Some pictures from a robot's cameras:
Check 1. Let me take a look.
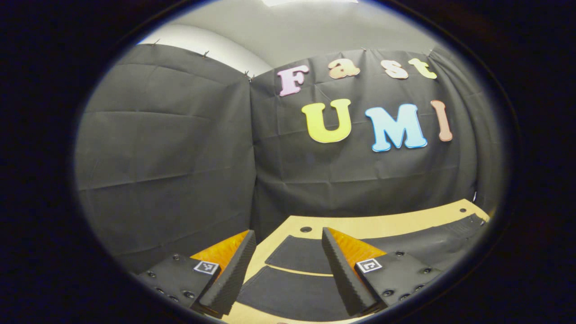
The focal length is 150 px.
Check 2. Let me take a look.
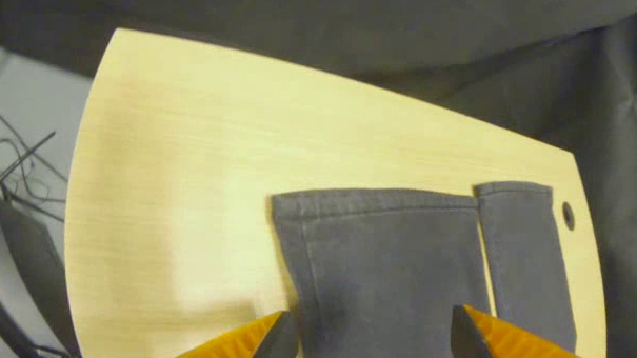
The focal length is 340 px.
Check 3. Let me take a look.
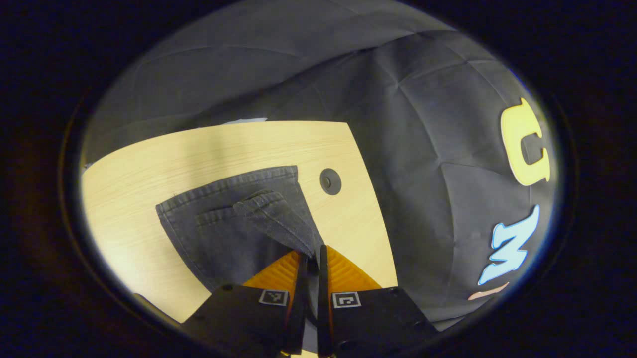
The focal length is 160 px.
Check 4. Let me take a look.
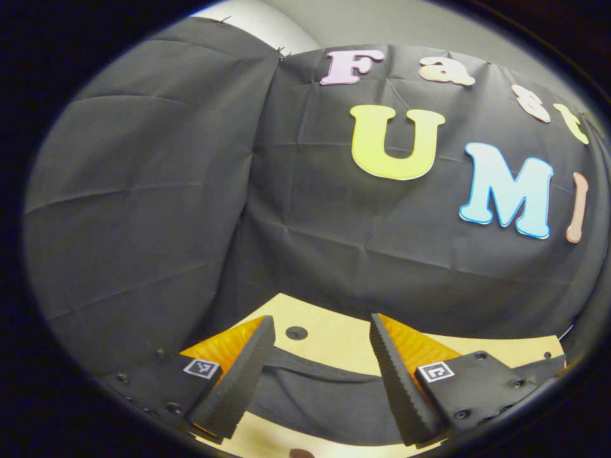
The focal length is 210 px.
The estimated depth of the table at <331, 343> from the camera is 469 mm.
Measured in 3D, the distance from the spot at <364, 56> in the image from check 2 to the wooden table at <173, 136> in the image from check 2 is 977 mm.
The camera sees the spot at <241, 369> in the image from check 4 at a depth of 65 mm.
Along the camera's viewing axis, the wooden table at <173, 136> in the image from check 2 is 203 mm out.
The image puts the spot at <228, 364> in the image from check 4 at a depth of 69 mm.
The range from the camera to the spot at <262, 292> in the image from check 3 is 57 mm.
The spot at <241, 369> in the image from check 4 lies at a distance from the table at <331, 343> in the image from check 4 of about 505 mm.
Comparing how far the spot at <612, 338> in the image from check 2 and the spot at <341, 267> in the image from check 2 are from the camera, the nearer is the spot at <341, 267> in the image from check 2.
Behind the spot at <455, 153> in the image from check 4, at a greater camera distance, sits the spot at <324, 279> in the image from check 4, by 406 mm.
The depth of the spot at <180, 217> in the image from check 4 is 793 mm.
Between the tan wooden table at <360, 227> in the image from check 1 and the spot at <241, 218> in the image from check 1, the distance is 984 mm.
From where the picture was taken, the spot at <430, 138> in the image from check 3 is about 454 mm away.
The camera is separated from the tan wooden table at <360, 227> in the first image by 570 mm.
